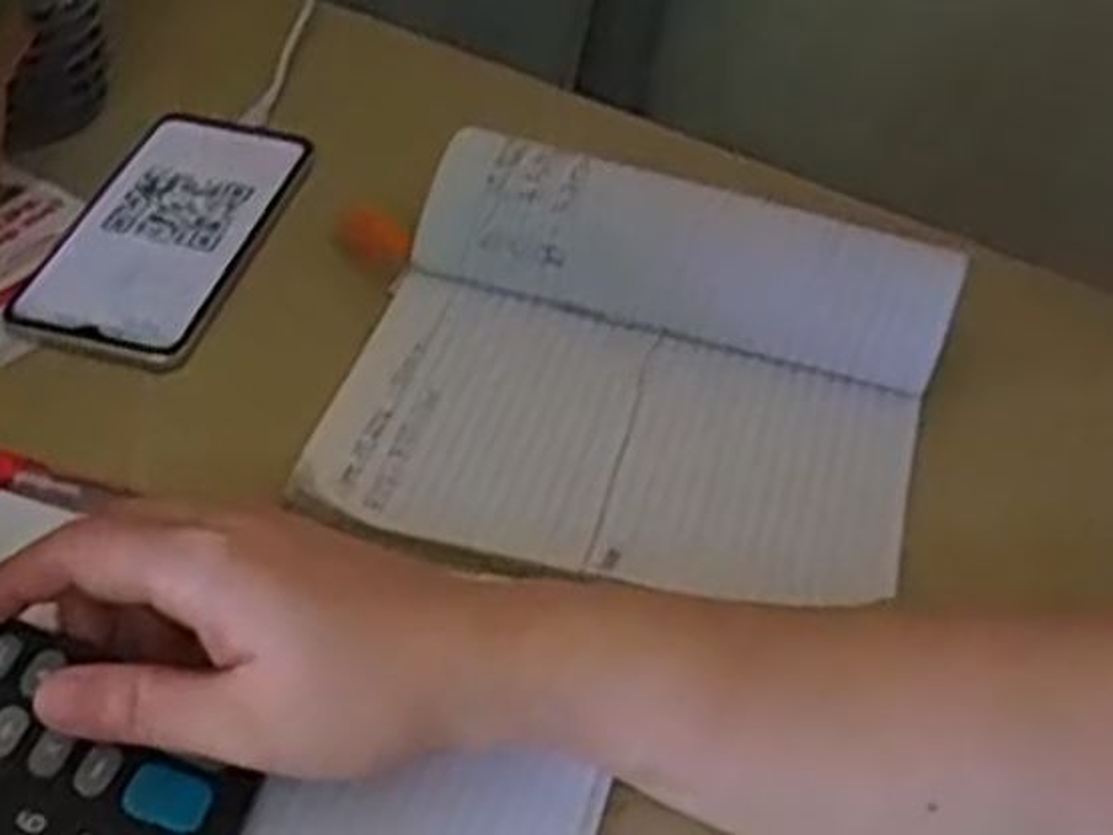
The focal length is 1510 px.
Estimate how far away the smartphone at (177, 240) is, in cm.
61.1
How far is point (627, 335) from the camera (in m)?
0.506
